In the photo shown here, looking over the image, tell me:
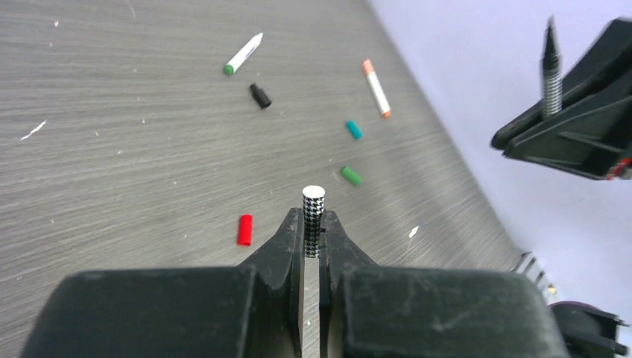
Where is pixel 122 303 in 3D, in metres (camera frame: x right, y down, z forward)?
(-0.019, 0.012, 0.031)

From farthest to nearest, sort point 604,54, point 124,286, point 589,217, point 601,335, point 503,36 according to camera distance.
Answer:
1. point 503,36
2. point 589,217
3. point 601,335
4. point 604,54
5. point 124,286

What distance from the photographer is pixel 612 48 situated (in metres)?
0.218

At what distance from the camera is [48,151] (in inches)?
10.16

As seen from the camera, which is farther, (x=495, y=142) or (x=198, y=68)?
(x=198, y=68)

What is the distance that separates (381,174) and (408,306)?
471 mm

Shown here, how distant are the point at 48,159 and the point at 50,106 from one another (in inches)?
2.06

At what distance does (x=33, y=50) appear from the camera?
0.938 ft

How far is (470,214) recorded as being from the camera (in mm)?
593

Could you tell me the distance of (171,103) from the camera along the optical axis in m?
0.341

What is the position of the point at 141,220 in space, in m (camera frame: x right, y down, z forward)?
(-0.149, 0.034, 0.275)

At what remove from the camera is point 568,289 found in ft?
2.028

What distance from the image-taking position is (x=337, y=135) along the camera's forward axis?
47.3cm

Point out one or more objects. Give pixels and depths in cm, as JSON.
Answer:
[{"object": "green cap", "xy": [351, 175], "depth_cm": 44.1}, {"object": "red cap", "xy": [244, 229], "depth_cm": 31.8}, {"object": "black cap", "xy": [259, 95], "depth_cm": 40.6}, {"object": "teal cap", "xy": [353, 129], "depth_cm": 49.2}, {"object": "short houndstooth pen cap", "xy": [313, 209], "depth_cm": 13.8}]

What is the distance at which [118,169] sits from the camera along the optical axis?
28.2 cm

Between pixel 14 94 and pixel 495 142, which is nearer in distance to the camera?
pixel 495 142

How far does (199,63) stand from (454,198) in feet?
1.558

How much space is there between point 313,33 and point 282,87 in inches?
6.82
